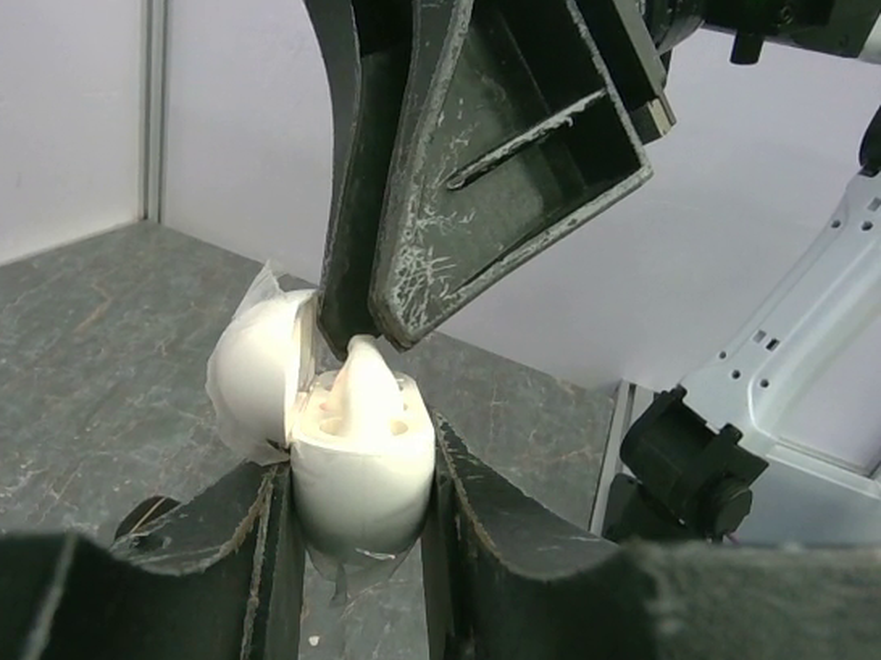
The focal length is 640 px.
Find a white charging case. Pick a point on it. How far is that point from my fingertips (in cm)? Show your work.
Where the fingertips would meet: pixel (366, 424), depth ≈ 14.9 cm
White charging case: pixel (355, 426), depth ≈ 10.0 cm
Forward = object depth - fingertip depth = 10.0 - 14.9 = -4.9 cm
Right of the fingertips ≈ -0.1 cm
Down from the fingertips ≈ -0.6 cm
Total distance = √(forward² + right² + down²) = √((-4.9)² + (-0.1)² + (-0.6)²) = 4.9 cm
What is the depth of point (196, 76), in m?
0.863
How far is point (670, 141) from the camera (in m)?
0.665
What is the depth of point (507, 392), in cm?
71.4
